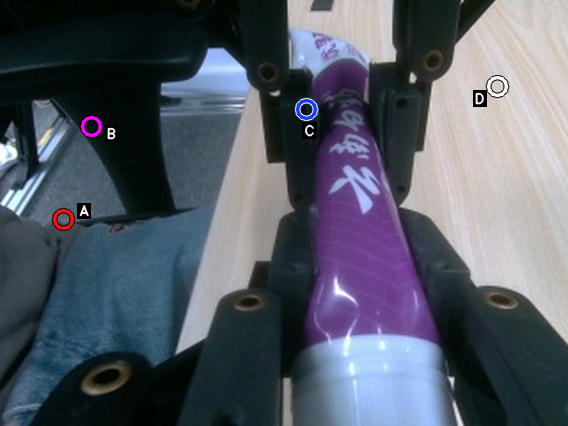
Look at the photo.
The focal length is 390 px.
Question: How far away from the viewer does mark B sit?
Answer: 39.0 cm

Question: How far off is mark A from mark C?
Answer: 112.2 cm

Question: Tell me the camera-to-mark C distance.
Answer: 8.4 cm

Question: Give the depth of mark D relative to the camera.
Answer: 27.7 cm

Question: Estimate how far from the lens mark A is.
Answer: 104.7 cm

